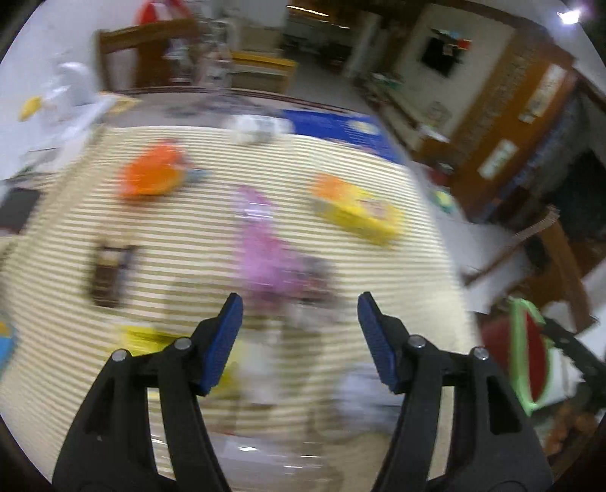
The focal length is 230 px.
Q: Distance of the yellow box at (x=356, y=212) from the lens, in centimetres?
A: 30.2
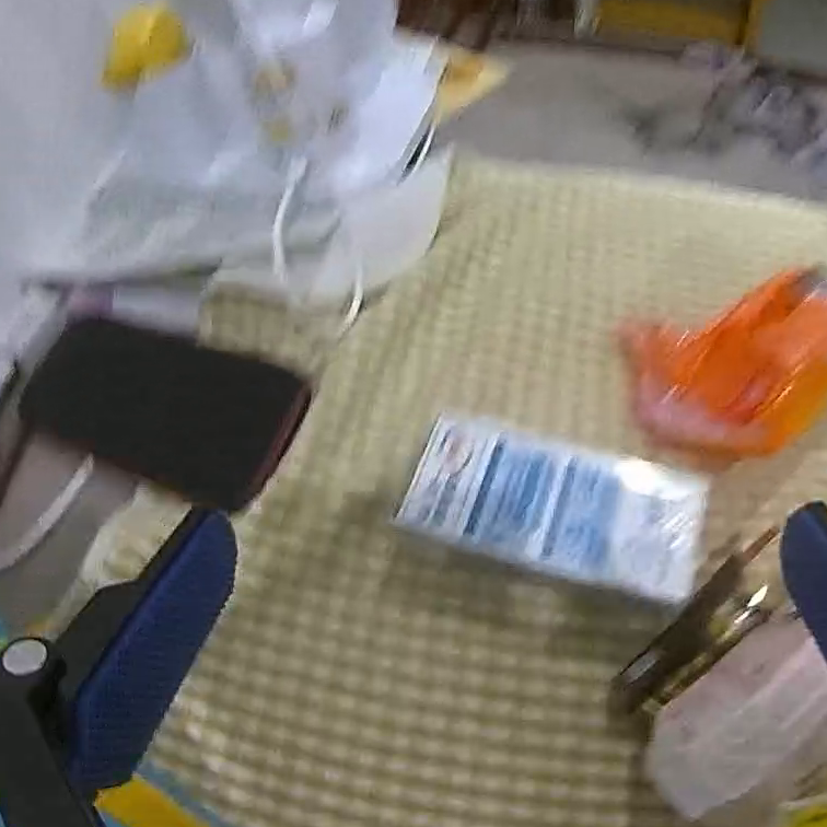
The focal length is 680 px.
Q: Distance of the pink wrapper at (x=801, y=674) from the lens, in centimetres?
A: 17.9
